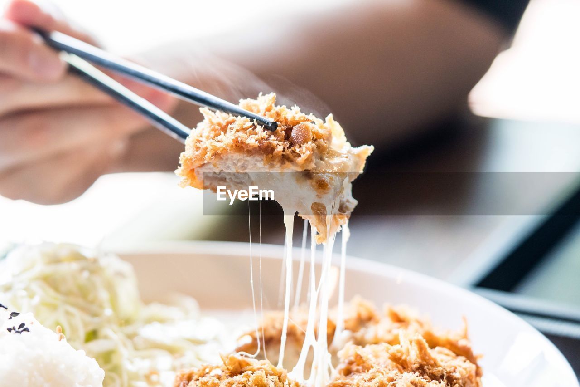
Query: I'd like the distance from the camera to the black chopsticks at pixel 141,77.
Result: Approximately 26.8 cm.
